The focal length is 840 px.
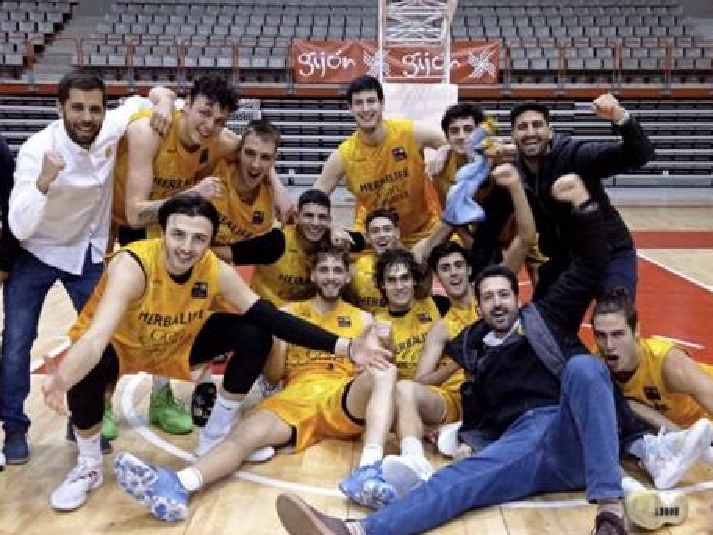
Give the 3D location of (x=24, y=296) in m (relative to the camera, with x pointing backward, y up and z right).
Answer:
(-3.84, -0.13, -1.53)

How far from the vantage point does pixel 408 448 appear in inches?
140

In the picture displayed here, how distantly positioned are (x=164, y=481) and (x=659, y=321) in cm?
465

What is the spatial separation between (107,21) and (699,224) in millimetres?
14741

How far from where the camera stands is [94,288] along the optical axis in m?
3.95

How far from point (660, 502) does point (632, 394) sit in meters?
0.74

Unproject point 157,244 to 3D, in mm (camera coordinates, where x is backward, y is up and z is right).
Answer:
(-3591, 97, -855)

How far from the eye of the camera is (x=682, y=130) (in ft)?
60.3

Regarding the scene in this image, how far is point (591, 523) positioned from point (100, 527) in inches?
72.7

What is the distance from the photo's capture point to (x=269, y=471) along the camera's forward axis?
3722 millimetres

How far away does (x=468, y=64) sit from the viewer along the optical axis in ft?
56.8

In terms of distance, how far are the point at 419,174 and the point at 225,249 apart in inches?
54.4

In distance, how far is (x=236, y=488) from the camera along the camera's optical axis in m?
3.52

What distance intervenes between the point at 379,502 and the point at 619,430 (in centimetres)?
112

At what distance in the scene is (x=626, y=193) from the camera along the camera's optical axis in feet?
55.6

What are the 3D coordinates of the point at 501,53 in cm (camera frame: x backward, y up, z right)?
(-1853, 467, 316)

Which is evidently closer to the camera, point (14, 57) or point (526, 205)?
point (526, 205)

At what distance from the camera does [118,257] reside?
11.5ft

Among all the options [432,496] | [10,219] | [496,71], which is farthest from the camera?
[496,71]

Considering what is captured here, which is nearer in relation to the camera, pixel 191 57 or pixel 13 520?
pixel 13 520

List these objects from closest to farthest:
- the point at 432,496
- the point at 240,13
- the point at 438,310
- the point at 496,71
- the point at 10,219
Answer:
the point at 432,496, the point at 10,219, the point at 438,310, the point at 496,71, the point at 240,13

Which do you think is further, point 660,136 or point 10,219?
point 660,136

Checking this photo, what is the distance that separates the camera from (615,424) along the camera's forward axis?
3024 millimetres
